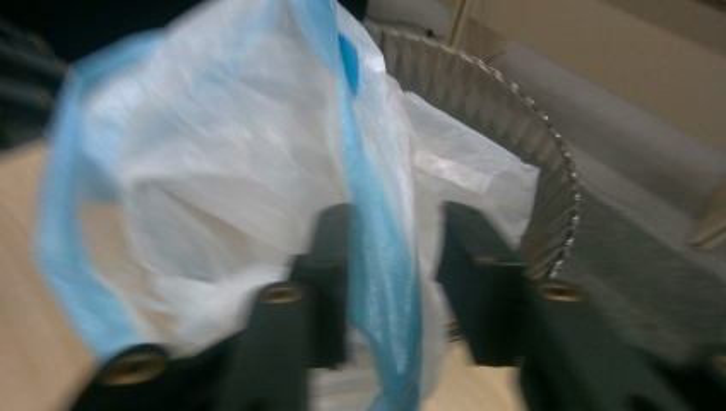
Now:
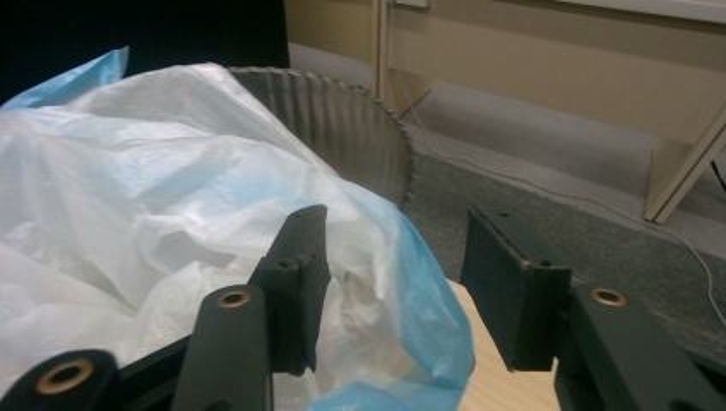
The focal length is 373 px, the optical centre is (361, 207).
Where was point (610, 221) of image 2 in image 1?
[652, 235]
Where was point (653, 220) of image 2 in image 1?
[700, 244]
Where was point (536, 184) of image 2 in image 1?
[588, 178]
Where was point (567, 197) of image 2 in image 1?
[615, 200]
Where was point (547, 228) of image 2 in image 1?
[585, 226]
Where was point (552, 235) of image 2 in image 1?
[588, 234]
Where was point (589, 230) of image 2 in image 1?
[628, 238]
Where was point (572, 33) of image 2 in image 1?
[691, 25]
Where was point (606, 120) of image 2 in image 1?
[689, 132]
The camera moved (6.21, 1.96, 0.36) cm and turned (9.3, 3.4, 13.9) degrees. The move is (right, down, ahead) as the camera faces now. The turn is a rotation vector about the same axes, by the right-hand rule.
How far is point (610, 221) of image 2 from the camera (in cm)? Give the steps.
Same point in image 1: (652, 235)
Lens distortion: small
Without the rotation = (652, 235) rotated by (-9.3, -3.4, -13.9) degrees = (626, 227)
Disparity in x = 626 - 610 = 16 px
Pixels from centre = 626 - 361 = 265 px
Depth = (focal length · move right - pixels from centre · move ahead) / disparity = (373 · 6.21 - 265 · 0.36) / 16 = (2316.33 - 95.4) / 16 = 2220.93 / 16 = 138.8 cm
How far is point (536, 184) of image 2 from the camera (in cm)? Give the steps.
Same point in image 1: (588, 178)
Lens distortion: small
Without the rotation = (588, 178) rotated by (-9.3, -3.4, -13.9) degrees = (551, 189)
Disparity in x = 551 - 536 = 15 px
Pixels from centre = 551 - 361 = 190 px
Depth = (focal length · move right - pixels from centre · move ahead) / disparity = (373 · 6.21 - 190 · 0.36) / 15 = (2316.33 - 68.4) / 15 = 2247.93 / 15 = 149.9 cm
